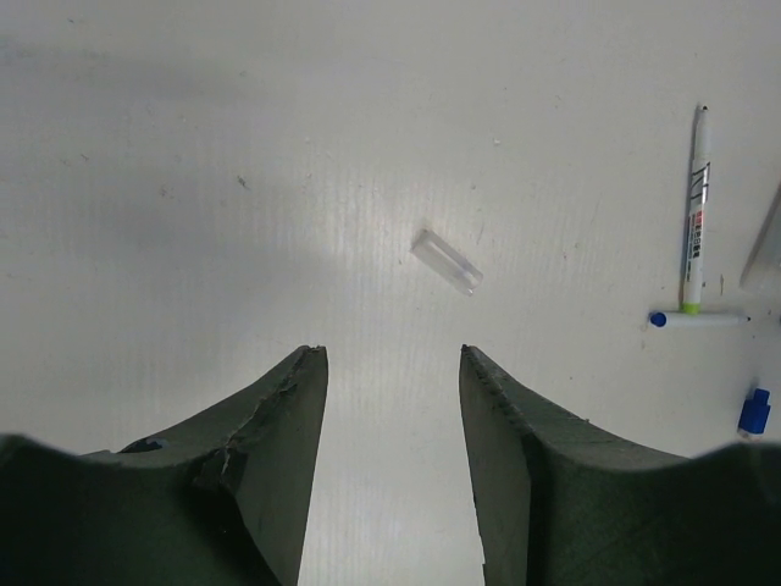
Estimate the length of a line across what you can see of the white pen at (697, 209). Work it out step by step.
Physical size ≈ 13.2 cm
Opposite edges: (690, 313), (704, 106)
Size in pixels = √((704 - 690)² + (313 - 106)²) = 207 px
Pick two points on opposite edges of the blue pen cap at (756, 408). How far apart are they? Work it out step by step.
Physical size ≈ 3.4 cm
Opposite edges: (749, 433), (762, 389)
Size in pixels = √((762 - 749)² + (433 - 389)²) = 46 px
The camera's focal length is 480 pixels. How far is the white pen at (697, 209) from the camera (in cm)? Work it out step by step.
Depth = focal length · physical size / size in pixels = 480 · 13.2 / 207 = 30.6 cm
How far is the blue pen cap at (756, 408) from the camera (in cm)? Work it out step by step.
Depth = focal length · physical size / size in pixels = 480 · 3.4 / 46 = 35.5 cm
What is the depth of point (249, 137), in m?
0.22
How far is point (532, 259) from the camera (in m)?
0.28
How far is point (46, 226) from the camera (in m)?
0.21
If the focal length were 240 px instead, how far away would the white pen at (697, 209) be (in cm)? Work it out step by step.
Depth = focal length · physical size / size in pixels = 240 · 13.2 / 207 = 15.3 cm
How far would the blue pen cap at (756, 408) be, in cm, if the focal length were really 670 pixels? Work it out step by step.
Depth = focal length · physical size / size in pixels = 670 · 3.4 / 46 = 49.5 cm
